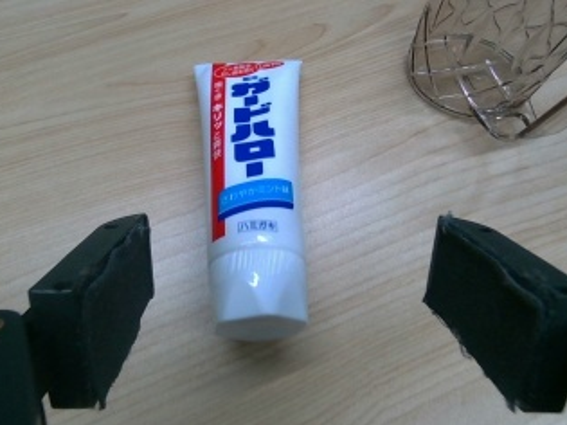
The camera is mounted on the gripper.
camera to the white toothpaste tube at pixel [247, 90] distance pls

About 7.8 inches

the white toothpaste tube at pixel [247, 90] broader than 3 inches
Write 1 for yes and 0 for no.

0

